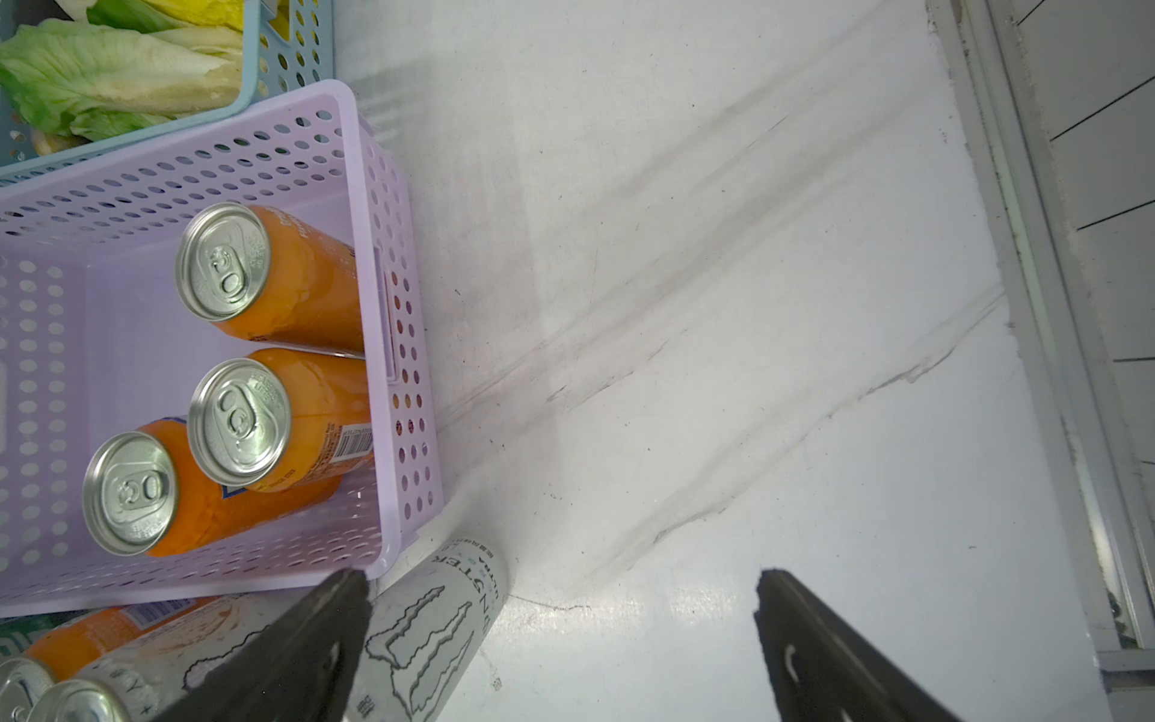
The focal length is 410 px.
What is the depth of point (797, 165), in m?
0.259
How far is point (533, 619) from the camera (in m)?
0.268
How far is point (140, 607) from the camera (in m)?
0.230
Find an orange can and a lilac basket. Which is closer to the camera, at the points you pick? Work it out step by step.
Orange can: pixel (266, 277), depth: about 18.9 cm
Lilac basket: pixel (106, 352), depth: about 34.4 cm
Depths: 18.9 < 34.4
Closer: orange can
